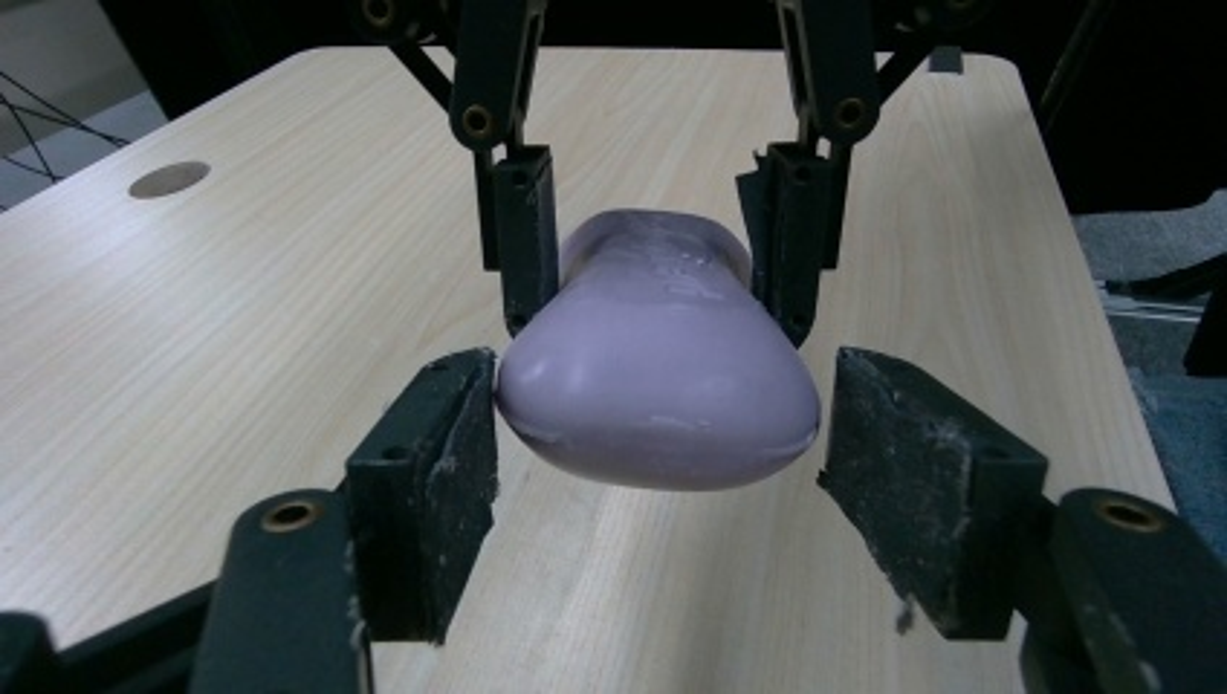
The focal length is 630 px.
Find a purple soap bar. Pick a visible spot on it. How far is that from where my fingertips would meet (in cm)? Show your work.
Where the fingertips would meet: pixel (667, 388), depth ≈ 11.4 cm
Purple soap bar: pixel (658, 394), depth ≈ 9.8 cm
Forward = object depth − fingertip depth = 9.8 − 11.4 = -1.6 cm
Right of the fingertips ≈ -0.3 cm
Down from the fingertips ≈ 0.0 cm
Distance = √(forward² + right² + down²) = √((-1.6)² + (-0.3)² + 0.0²) = 1.6 cm
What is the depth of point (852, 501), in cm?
9.3
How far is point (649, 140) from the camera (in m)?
0.394
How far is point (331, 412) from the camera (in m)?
0.241
